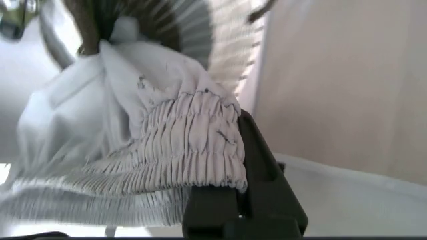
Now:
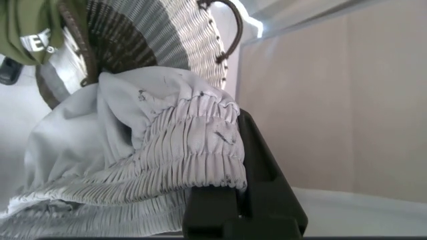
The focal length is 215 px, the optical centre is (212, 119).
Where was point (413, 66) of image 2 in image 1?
out of view
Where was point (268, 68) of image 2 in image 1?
[301, 27]
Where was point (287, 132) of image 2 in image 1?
[315, 103]
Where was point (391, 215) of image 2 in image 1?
[424, 205]
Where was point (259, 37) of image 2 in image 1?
out of view
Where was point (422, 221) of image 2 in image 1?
out of view
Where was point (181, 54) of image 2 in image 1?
[203, 9]
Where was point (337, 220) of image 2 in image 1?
[358, 201]
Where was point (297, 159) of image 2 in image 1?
[323, 133]
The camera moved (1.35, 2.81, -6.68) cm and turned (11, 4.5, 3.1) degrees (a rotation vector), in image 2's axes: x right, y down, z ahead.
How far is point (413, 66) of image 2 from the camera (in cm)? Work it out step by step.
In image 1: out of view, so can't triangulate
Depth ~ 71.7 cm
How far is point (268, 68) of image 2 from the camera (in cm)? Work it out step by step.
In image 1: (301, 27)
Lens distortion: small
Corrected for the turn = (301, 27) rotated by (-11, -4.5, -3.1) degrees = (274, 71)
Shift in x = 274 - 268 = 6 px, too small to triangulate
Depth ~ 112.9 cm
